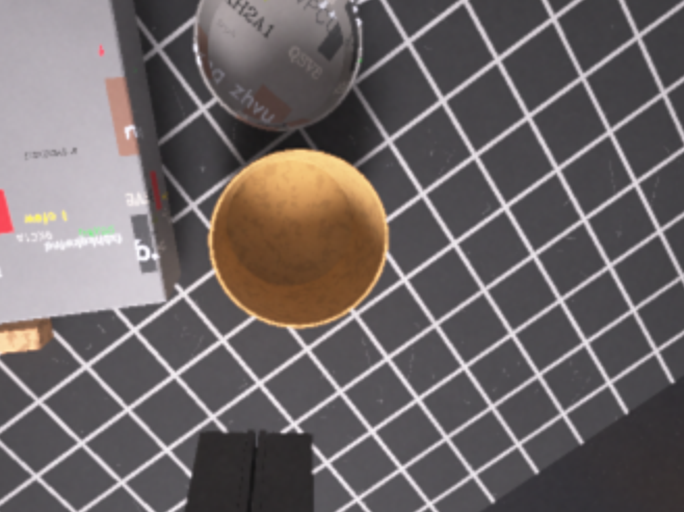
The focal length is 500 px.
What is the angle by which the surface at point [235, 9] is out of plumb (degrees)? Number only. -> 89
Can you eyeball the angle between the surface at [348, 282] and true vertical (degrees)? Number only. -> 4
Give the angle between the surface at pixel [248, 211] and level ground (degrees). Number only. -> 0
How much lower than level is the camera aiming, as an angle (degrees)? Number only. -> 74
